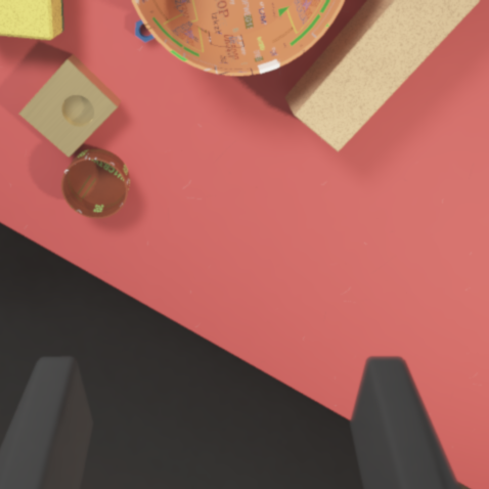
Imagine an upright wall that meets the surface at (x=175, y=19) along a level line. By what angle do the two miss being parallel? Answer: 19°.
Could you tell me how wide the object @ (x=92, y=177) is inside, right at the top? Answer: 5.4cm.
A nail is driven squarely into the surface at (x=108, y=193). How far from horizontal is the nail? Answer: 90°.
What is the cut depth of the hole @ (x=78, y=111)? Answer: 0.9cm.
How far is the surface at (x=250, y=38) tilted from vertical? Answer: 22°.
